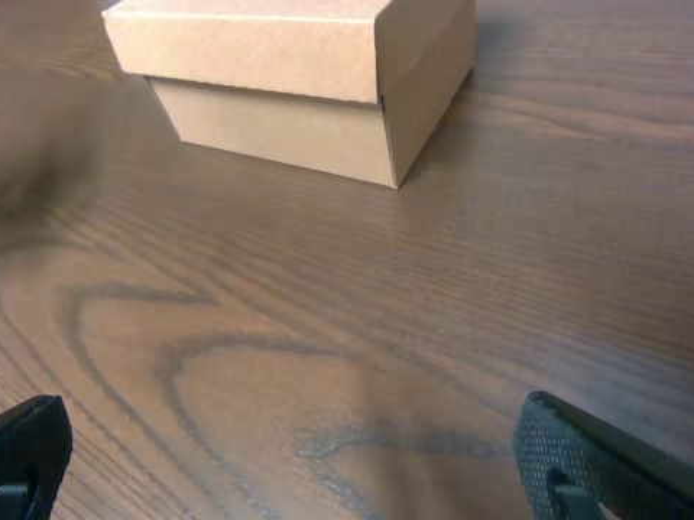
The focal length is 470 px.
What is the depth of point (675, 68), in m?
0.284
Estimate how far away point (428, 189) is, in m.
0.281
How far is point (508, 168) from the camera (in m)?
0.274
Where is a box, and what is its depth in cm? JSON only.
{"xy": [311, 84], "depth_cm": 24.6}
